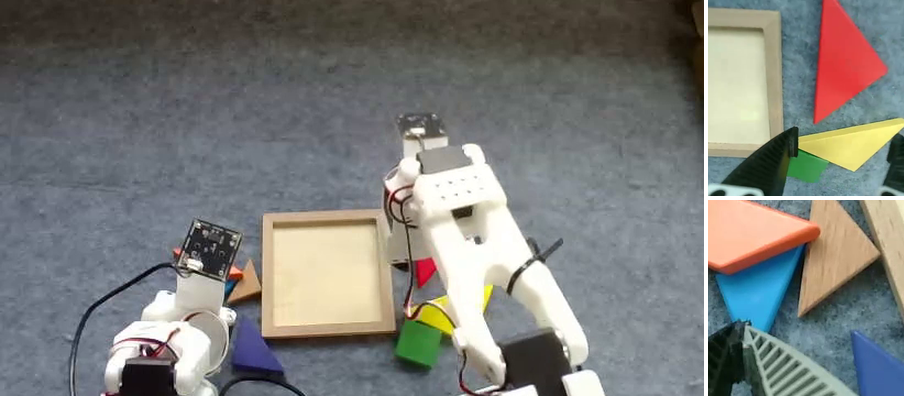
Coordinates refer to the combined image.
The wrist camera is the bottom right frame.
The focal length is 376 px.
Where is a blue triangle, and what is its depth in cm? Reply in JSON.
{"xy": [759, 290], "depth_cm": 12.4}
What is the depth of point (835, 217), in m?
0.121
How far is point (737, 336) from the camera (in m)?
0.113
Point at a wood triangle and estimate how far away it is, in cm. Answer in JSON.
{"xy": [833, 248], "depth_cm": 12.0}
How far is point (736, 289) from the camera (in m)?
0.125
